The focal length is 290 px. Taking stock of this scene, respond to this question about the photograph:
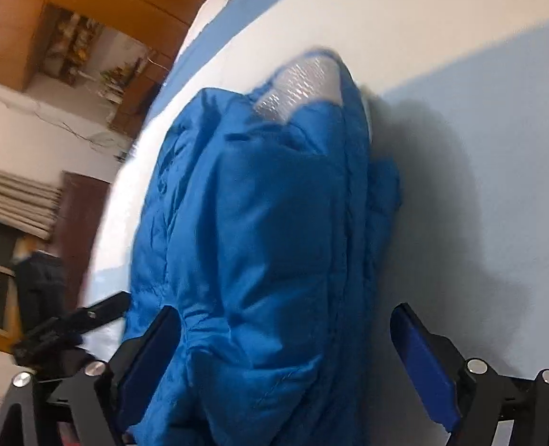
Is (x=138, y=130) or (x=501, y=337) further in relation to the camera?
(x=138, y=130)

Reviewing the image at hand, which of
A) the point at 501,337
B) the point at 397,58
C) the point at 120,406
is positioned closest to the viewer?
the point at 120,406

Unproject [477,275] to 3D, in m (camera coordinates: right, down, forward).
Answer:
(0.094, 0.024, 0.110)

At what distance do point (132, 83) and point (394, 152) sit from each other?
2763mm

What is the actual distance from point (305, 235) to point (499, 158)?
0.356ft

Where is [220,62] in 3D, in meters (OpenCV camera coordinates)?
(-0.094, -0.275, 0.441)

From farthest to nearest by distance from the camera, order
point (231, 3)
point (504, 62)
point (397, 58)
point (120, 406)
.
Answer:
point (231, 3) > point (397, 58) > point (504, 62) > point (120, 406)

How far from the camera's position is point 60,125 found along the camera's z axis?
2.226 metres

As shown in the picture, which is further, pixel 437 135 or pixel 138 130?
pixel 138 130

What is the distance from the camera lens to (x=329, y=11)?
0.261 m

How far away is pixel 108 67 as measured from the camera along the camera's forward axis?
2469 millimetres

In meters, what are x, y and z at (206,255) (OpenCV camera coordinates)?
(-0.029, 0.014, 0.121)

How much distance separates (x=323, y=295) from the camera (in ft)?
0.364

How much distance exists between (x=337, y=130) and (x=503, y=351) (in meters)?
0.127

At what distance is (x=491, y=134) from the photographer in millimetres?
118

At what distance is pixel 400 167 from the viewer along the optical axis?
157 millimetres

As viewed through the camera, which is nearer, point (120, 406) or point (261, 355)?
point (120, 406)

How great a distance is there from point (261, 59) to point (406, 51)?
21.2cm

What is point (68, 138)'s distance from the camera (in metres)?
2.285

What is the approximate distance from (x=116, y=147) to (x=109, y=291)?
8.490ft

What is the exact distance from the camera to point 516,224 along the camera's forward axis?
0.100m

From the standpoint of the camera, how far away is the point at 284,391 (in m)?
0.098

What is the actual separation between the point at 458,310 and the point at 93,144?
3.167 m
